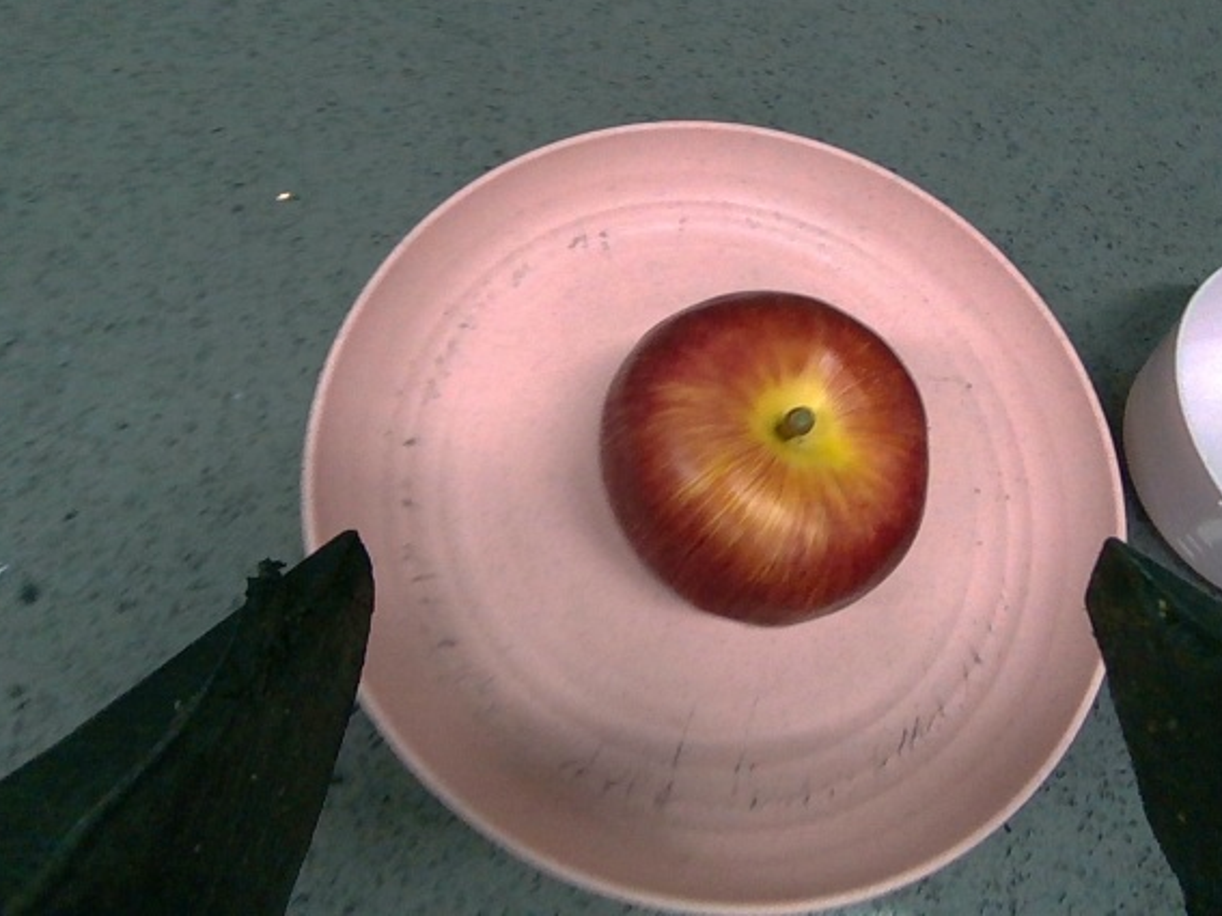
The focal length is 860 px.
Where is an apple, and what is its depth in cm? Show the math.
Location: (761, 419)
Edges: (764, 292), (764, 623)
Apparent span = 623 - 292 = 331 px
Actual span ≈ 7.5 cm
Distance from the camera = focal length · actual span / apparent span = 860 · 7.5 / 331 = 19.5 cm
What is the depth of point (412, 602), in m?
0.224
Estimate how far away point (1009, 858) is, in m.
0.226
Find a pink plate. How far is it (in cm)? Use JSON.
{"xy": [671, 755], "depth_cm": 22.0}
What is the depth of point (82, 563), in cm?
22.9
